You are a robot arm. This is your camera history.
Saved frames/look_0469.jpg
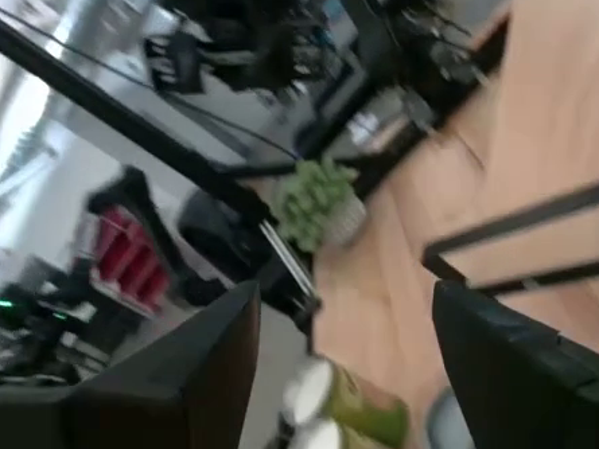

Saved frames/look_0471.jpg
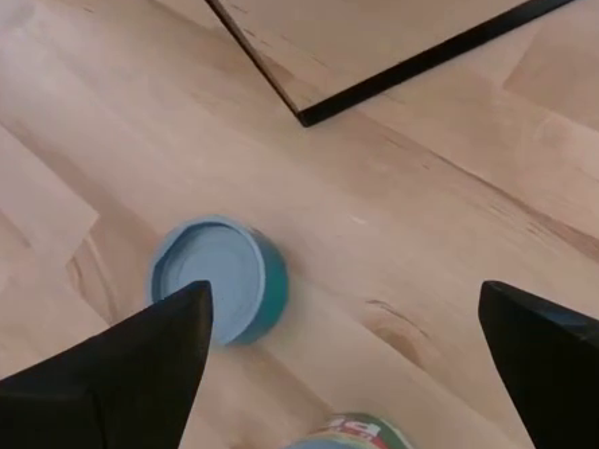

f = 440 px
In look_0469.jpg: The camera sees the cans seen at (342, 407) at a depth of 37 cm.
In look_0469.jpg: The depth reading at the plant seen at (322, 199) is 66 cm.
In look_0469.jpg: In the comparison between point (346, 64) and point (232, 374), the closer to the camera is point (232, 374).
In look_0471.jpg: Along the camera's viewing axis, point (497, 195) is 21 cm out.
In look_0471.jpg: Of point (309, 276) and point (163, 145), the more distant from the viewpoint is point (163, 145).
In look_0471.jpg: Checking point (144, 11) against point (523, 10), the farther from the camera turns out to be point (144, 11).
